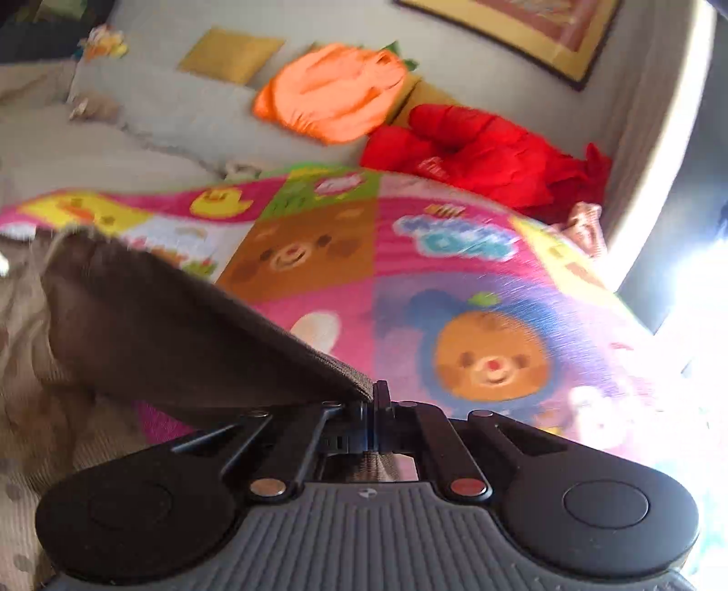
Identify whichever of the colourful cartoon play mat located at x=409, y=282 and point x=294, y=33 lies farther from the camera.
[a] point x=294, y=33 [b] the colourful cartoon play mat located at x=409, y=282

[a] point x=294, y=33

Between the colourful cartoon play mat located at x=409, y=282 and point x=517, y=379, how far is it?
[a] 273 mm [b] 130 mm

[b] 130 mm

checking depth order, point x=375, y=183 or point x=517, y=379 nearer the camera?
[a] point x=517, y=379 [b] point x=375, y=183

[a] point x=517, y=379

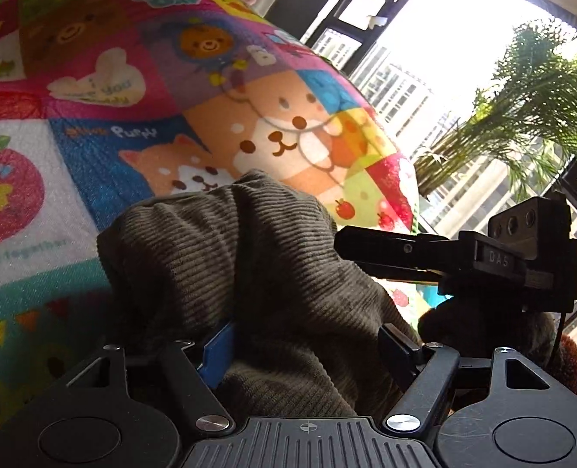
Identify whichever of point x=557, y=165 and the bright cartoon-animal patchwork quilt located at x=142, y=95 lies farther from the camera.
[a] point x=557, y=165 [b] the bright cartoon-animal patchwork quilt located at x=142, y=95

[a] point x=557, y=165

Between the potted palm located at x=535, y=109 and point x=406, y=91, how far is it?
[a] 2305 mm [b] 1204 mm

[b] 1204 mm

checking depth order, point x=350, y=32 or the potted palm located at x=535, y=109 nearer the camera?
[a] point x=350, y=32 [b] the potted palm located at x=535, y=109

[b] the potted palm located at x=535, y=109

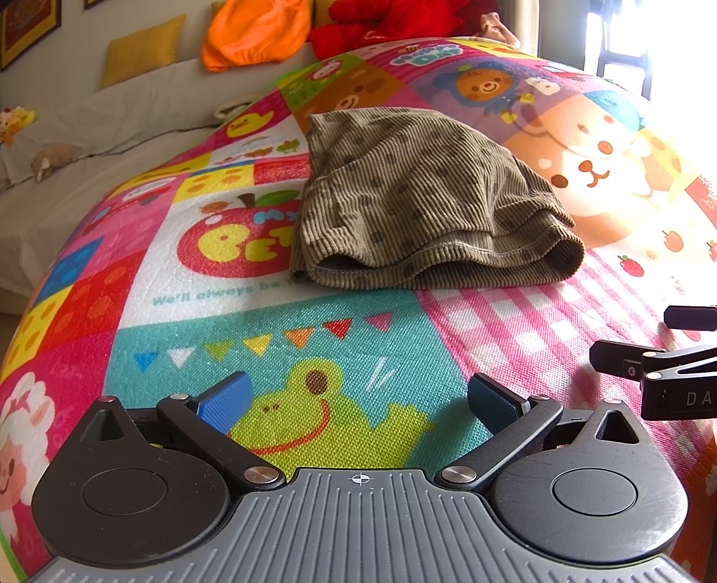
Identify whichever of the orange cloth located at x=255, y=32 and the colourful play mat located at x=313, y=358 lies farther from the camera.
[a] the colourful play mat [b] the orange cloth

[b] the orange cloth

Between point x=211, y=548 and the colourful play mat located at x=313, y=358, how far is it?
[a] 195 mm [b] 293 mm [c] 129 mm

[c] 129 mm

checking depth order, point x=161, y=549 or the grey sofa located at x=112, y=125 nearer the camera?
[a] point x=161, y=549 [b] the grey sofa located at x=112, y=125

[a] point x=161, y=549

